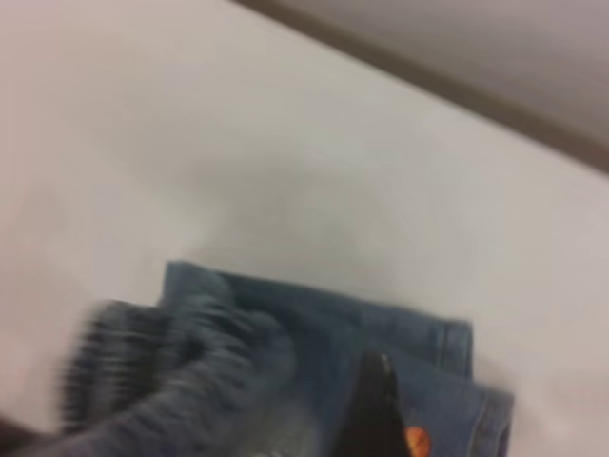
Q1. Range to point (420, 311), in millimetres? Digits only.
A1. 427

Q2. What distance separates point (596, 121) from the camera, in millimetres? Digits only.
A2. 458

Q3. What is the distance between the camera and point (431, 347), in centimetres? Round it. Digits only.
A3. 41

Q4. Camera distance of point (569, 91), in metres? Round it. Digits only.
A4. 0.45

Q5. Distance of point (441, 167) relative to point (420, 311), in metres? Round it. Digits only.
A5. 0.12

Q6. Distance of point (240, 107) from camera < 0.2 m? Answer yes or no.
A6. no

